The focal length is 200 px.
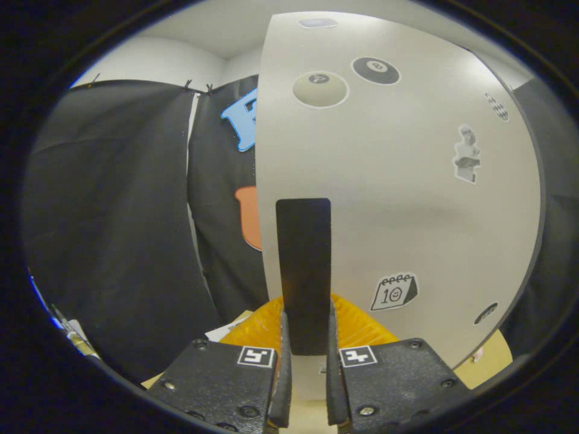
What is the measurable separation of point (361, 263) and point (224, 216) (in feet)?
2.826

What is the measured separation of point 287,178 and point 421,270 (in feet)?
0.512

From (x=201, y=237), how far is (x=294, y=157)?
99.6cm

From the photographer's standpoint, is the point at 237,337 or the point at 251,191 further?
the point at 251,191

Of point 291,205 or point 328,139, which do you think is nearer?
point 291,205

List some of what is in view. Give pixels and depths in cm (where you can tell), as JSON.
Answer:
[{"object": "pale cabinet door", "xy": [407, 199], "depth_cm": 14.7}, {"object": "dark handle", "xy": [303, 265]}, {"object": "black cloth", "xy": [113, 229]}]

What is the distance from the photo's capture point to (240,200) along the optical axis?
89.5cm

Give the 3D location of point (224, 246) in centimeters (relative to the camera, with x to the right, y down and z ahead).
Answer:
(-33.1, 16.5, 94.8)

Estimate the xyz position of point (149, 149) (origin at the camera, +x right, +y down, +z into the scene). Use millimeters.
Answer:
(-677, -373, 716)

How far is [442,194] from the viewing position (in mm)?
141

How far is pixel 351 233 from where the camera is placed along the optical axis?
0.155 meters

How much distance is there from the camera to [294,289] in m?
0.114

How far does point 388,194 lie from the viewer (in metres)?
0.149

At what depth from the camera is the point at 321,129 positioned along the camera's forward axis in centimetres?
15.4

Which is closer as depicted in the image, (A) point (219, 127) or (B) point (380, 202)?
(B) point (380, 202)

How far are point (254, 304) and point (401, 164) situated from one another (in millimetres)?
1008

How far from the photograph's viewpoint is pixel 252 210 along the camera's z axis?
874 millimetres

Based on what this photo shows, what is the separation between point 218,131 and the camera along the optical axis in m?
0.906
